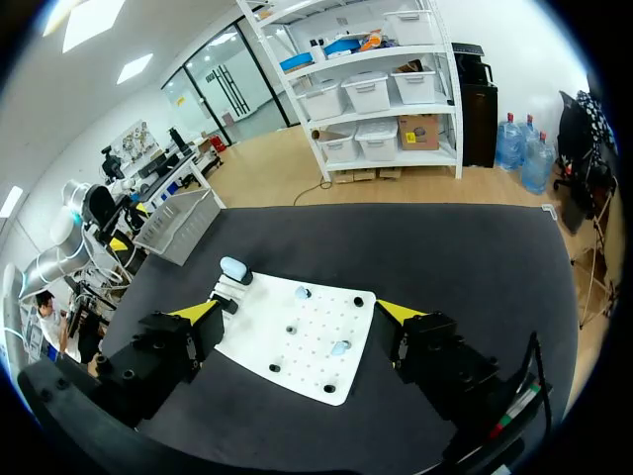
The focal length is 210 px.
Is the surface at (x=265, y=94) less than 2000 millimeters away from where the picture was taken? no
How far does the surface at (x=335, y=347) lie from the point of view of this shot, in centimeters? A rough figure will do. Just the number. 23
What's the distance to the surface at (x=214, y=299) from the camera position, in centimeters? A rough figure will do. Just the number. 33
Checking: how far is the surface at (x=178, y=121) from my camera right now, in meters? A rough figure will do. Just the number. 3.80
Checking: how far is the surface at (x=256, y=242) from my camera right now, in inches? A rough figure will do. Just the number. 17
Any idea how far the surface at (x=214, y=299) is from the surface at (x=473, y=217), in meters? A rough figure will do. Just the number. 0.47
